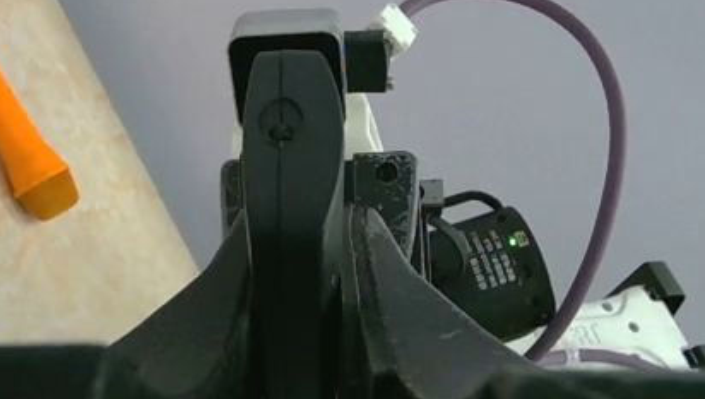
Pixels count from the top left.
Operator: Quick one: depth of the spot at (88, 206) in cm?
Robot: Looks like 70.6cm.
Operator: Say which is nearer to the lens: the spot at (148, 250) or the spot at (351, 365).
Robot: The spot at (351, 365) sits closer.
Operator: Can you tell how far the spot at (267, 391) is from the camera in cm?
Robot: The spot at (267, 391) sits about 11.1cm away.
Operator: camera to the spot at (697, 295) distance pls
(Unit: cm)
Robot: 84.1cm or so.
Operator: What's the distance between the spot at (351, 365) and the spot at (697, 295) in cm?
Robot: 82.7cm
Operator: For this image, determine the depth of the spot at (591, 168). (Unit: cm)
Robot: It's 82.8cm away.
